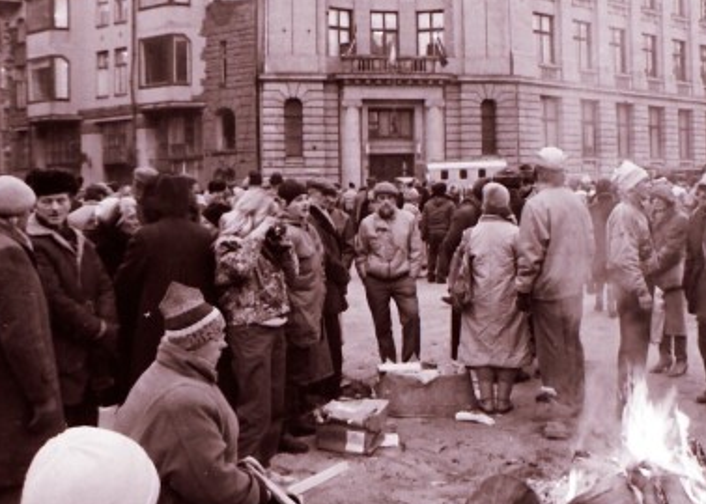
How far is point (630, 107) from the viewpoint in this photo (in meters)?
28.5

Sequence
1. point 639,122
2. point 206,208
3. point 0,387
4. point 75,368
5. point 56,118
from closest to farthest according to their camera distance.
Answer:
point 0,387 → point 75,368 → point 206,208 → point 639,122 → point 56,118

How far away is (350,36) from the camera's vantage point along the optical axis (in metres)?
30.4

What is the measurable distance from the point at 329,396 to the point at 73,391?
129 inches

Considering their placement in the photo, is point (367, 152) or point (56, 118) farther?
point (56, 118)

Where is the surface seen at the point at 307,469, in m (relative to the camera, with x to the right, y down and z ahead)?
(-0.36, 1.74, 6.07)

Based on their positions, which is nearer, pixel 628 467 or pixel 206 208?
pixel 628 467

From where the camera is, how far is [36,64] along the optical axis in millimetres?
37977

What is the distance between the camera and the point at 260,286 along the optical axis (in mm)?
5769

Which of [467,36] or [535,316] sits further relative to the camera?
[467,36]

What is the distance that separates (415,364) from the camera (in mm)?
7792

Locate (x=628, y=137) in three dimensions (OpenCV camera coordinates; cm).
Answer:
(1045, -435, 2670)

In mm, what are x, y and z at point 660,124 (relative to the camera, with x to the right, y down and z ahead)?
(12133, -5045, 27705)

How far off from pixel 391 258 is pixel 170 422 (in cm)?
516

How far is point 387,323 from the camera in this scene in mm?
8651

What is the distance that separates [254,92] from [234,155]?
2971mm

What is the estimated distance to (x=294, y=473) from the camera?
5.99 metres

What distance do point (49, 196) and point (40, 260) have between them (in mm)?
493

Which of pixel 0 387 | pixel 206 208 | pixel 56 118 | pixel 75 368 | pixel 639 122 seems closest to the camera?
pixel 0 387

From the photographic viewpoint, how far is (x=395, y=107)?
29475 mm

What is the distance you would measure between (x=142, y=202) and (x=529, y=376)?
4.98 m

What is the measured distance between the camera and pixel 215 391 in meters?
3.47

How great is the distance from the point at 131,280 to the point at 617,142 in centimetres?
2457
